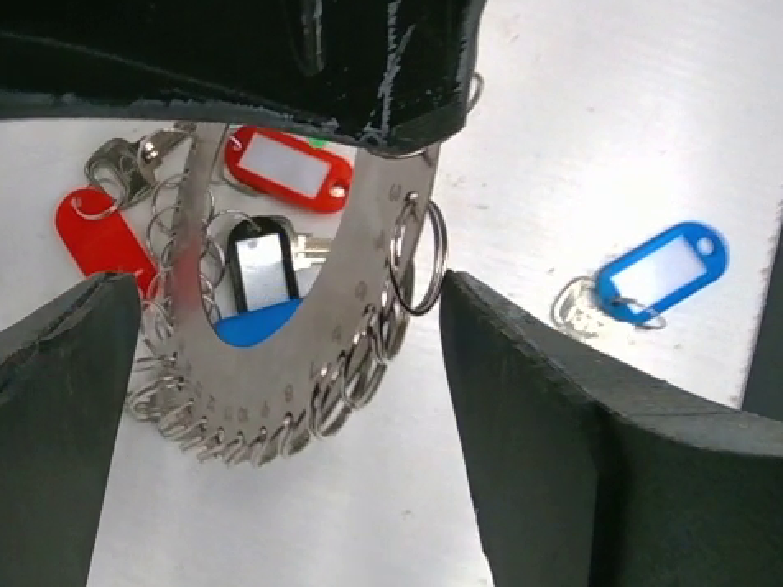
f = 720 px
If a robot sorting these two by position mixed up its rule and ordered them left-to-right instead of right-to-left, which comes first, the red-tagged key at pixel (101, 242) or the blue tag at pixel (663, 272)?
Answer: the red-tagged key
From the camera's view, can you rule out the red-tagged key at pixel (101, 242) being to the left of the blue tag at pixel (663, 272)?
Answer: no
